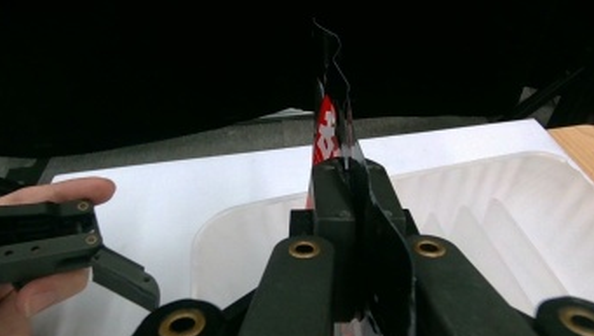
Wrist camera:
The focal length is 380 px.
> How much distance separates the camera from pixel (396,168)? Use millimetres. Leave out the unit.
364
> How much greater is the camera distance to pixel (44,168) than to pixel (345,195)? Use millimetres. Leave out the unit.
1329
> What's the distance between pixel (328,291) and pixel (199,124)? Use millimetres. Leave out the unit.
1309
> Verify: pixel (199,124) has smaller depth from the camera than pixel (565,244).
No.
